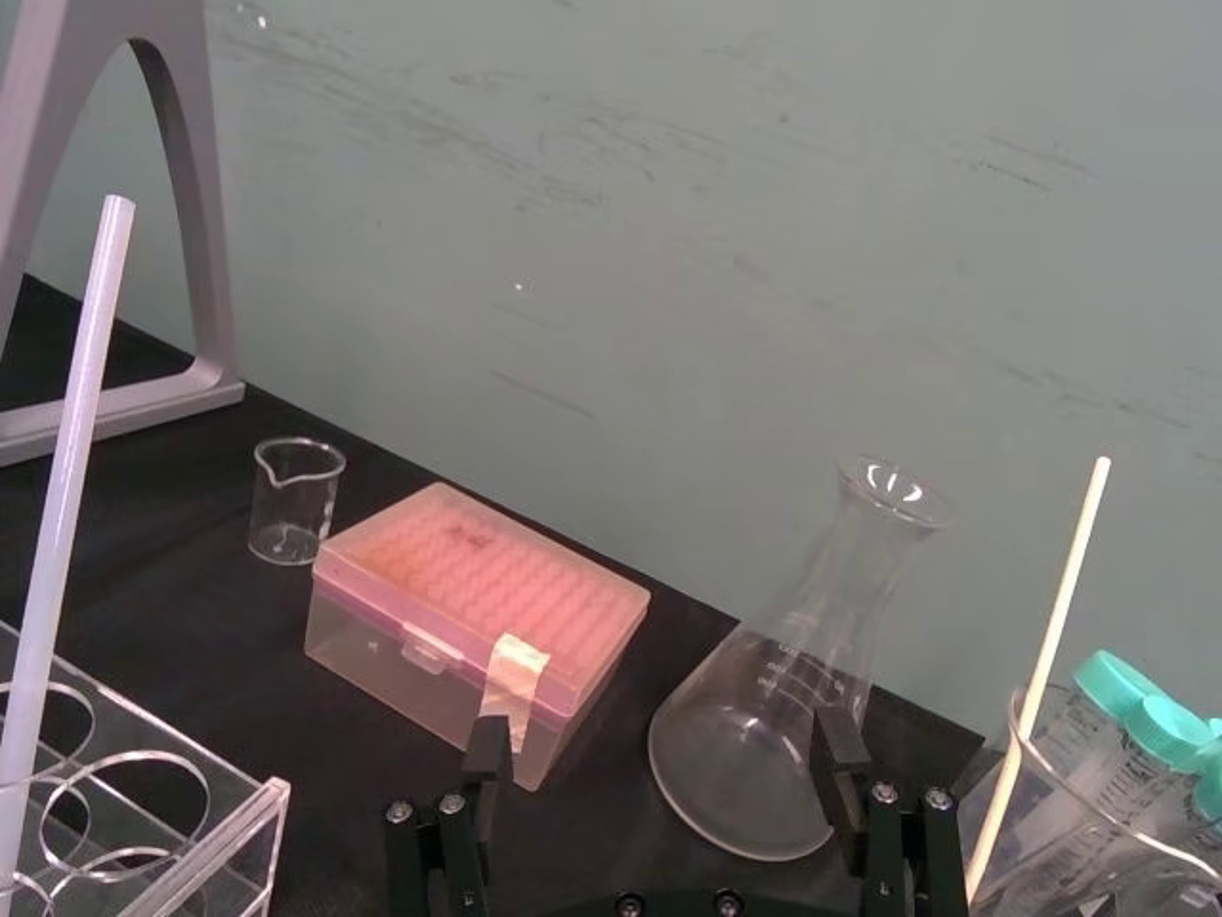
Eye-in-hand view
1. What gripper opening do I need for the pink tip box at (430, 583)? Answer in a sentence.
That'd be about 0.117 meters.
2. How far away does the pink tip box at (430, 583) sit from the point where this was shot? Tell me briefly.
Depth: 0.293 meters.
